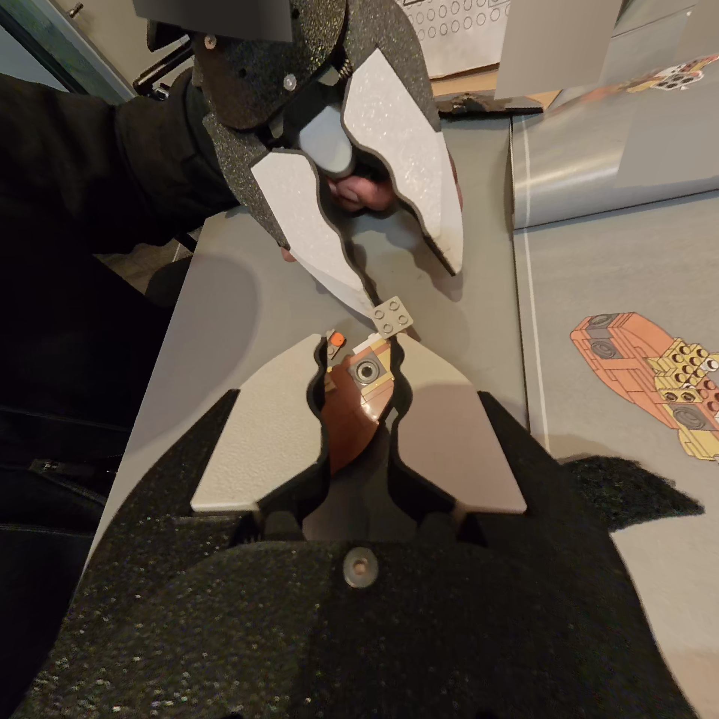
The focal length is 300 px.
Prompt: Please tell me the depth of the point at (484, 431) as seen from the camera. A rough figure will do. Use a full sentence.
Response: From the lens, the point at (484, 431) is about 8 centimeters away.

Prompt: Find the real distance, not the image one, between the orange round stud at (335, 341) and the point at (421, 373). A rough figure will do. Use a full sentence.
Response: A string stretched from the orange round stud at (335, 341) to the point at (421, 373) would measure 9 centimeters.

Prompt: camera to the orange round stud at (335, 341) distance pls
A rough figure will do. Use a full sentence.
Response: Seen from the camera, the orange round stud at (335, 341) lies at a depth of 18 centimeters.

